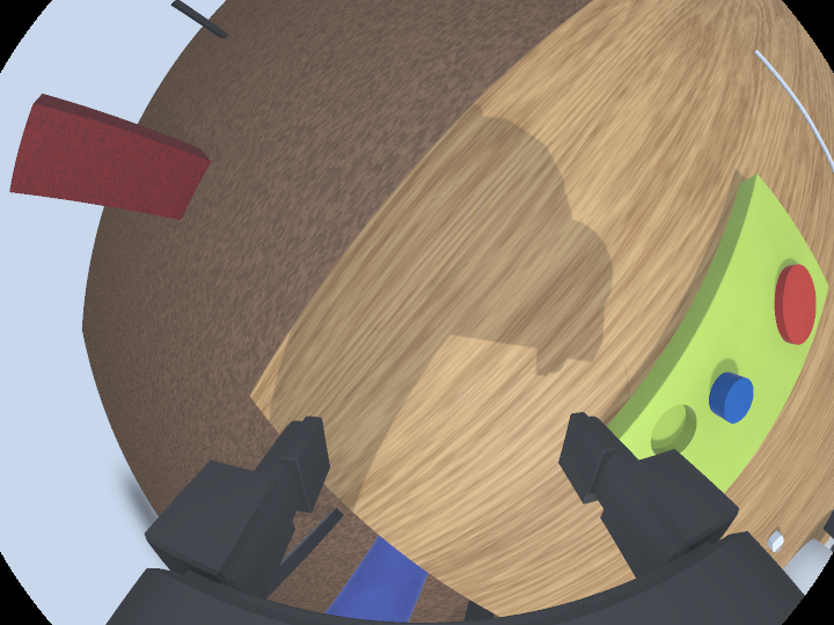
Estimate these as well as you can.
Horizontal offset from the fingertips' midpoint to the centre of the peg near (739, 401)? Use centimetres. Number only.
14.6
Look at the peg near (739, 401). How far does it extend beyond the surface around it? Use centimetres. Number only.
1.5
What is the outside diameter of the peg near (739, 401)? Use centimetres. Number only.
2.4
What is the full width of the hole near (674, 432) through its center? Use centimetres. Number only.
3.1
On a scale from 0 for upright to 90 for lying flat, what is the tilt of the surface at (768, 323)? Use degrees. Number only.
90
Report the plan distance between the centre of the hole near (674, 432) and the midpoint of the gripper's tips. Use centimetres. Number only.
11.5
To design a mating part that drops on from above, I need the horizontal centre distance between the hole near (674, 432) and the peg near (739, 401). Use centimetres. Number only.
3.7
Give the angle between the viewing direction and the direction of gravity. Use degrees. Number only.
17
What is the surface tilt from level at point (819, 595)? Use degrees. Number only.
89
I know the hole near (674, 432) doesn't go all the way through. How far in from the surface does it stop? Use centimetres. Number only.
1.2
